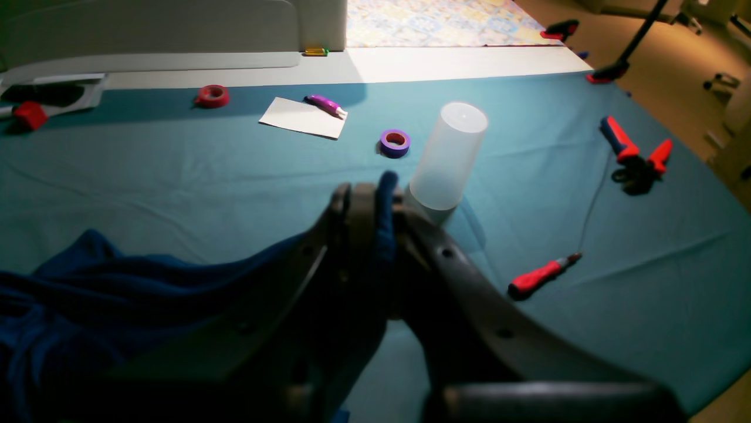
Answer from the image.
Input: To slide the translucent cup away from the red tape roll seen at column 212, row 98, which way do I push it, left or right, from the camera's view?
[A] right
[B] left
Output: [A]
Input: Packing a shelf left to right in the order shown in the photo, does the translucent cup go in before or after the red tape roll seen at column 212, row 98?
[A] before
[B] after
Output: [B]
